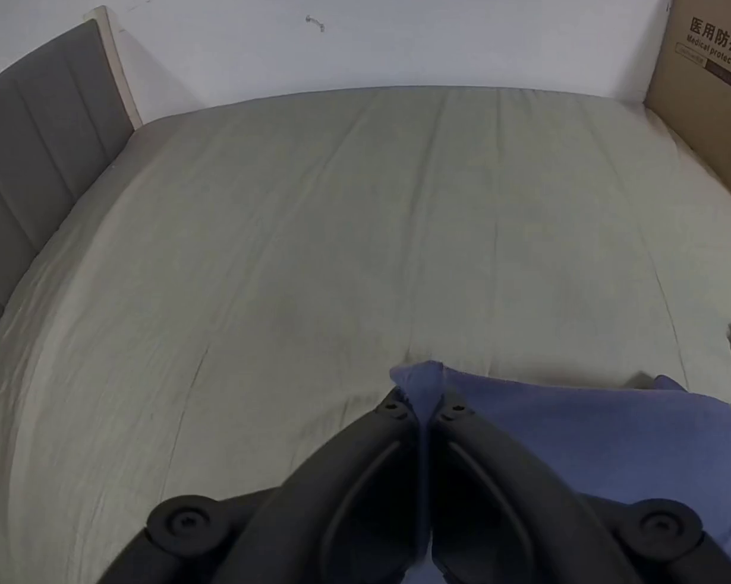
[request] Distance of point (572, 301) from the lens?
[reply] 31.4 centimeters
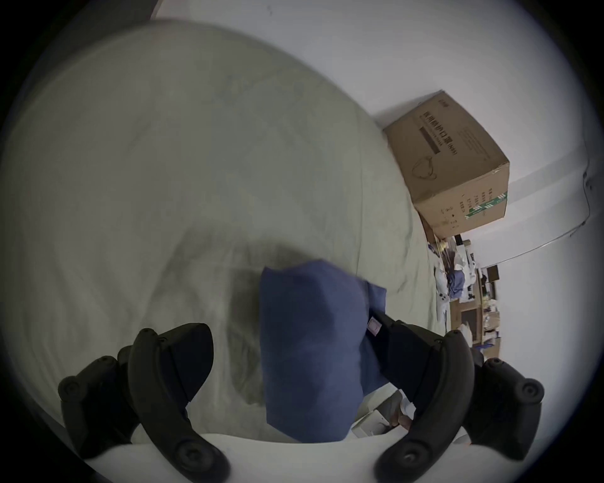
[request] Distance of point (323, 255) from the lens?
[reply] 22.6 centimeters
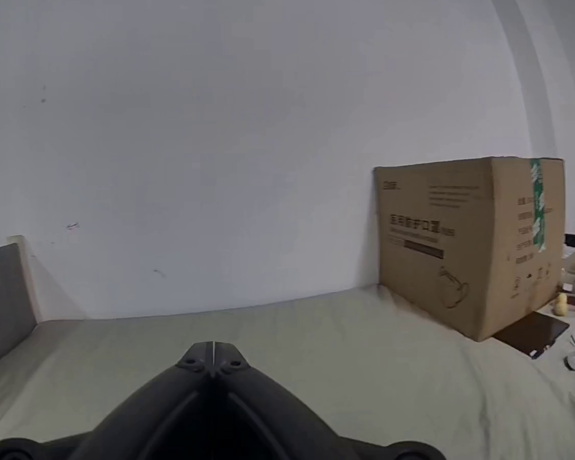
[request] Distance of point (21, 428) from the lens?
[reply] 33.6 centimeters
